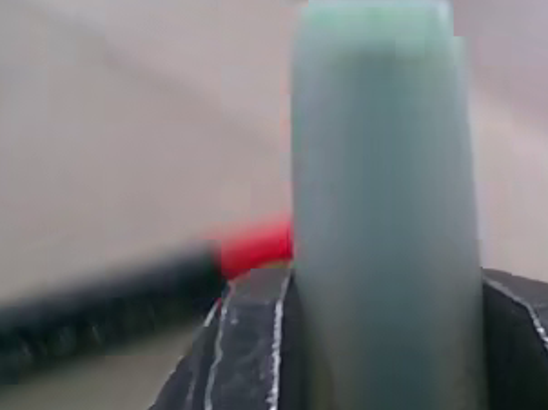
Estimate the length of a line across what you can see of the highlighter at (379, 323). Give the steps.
True span ~ 2.1 cm
Endpoints: (306, 327), (482, 318)
Apparent span = sqrt((482 - 306)**2 + (327 - 318)**2) = 176 px
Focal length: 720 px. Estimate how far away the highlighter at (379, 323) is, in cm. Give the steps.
Depth = focal length * true span / apparent span = 720 * 2.1 / 176 = 8.6 cm
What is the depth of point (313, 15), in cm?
9.5
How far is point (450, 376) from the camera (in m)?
0.083
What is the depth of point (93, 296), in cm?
16.5
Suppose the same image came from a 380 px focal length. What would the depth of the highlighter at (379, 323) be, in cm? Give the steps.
Depth = focal length * true span / apparent span = 380 * 2.1 / 176 = 4.5 cm
